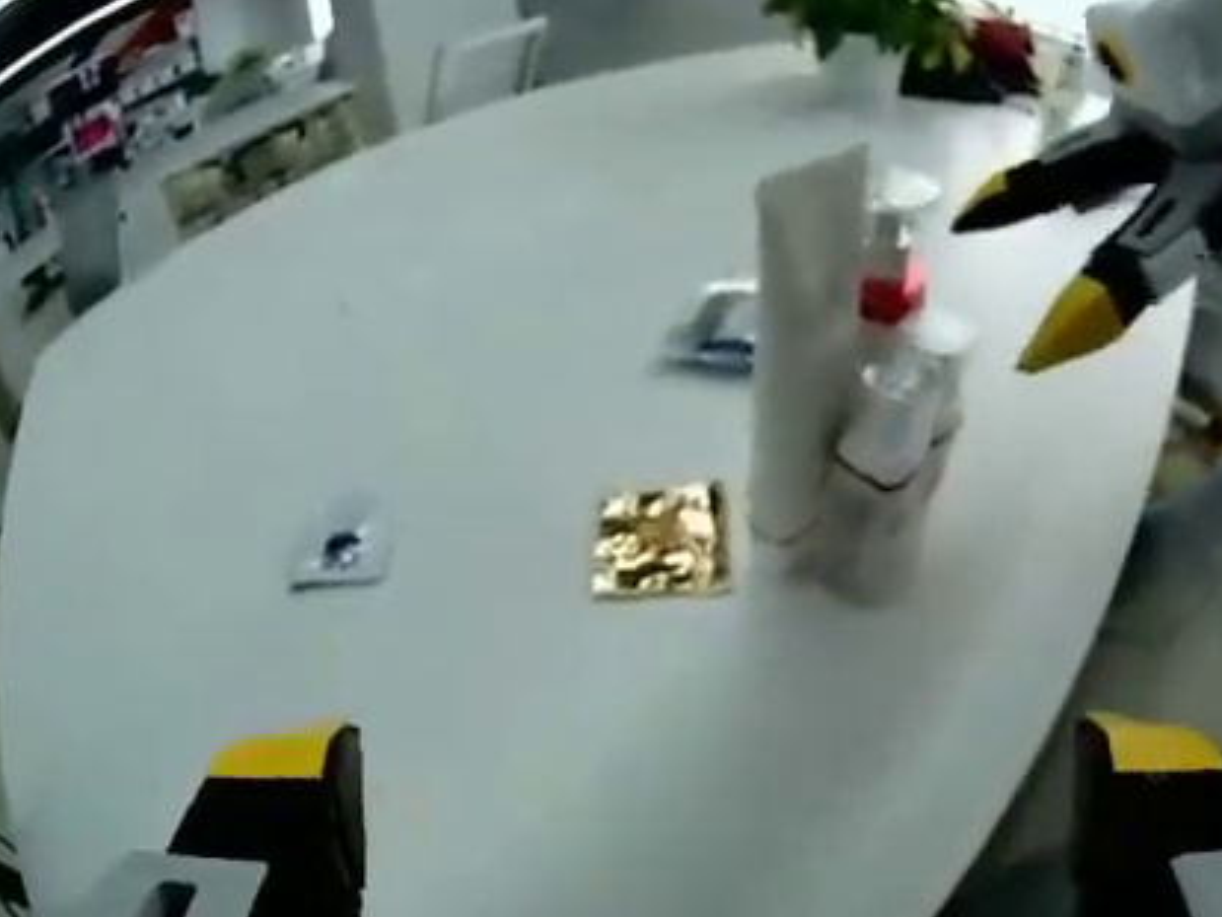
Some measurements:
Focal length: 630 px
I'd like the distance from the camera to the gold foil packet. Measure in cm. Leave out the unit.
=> 30.1
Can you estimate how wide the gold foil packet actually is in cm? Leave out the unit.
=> 6.2
